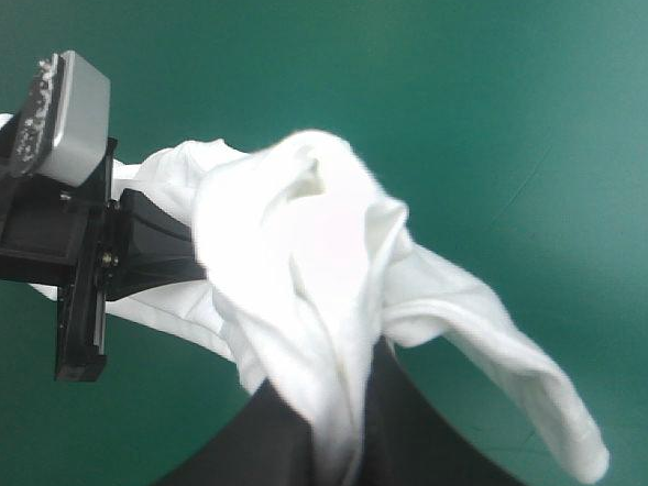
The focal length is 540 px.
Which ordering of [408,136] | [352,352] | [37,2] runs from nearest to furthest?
[352,352] < [408,136] < [37,2]

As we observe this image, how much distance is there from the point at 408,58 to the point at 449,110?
4.3 cm

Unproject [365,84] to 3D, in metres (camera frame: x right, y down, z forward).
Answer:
(0.026, -0.098, 0.332)

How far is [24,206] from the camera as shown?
0.236m

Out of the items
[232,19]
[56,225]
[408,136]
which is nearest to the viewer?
[56,225]

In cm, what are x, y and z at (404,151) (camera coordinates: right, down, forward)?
(4.7, -5.3, 31.4)

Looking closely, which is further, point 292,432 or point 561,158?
point 561,158

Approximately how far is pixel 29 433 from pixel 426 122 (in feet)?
1.329

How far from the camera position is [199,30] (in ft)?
1.345

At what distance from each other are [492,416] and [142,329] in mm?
255

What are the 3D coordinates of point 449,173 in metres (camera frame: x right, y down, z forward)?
(0.069, -0.039, 0.298)

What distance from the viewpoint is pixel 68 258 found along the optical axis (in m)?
0.247

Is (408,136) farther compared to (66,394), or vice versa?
(66,394)

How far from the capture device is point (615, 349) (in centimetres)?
24.9

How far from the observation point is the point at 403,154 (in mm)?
314

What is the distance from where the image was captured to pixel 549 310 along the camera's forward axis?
0.265m

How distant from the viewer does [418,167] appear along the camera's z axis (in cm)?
30.8

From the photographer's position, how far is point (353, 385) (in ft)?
0.311

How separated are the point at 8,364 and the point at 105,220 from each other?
303 mm

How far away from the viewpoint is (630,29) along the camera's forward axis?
0.259 metres

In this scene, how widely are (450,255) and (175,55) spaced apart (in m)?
0.271

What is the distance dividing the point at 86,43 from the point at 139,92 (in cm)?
9.2

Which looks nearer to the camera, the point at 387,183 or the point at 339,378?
the point at 339,378
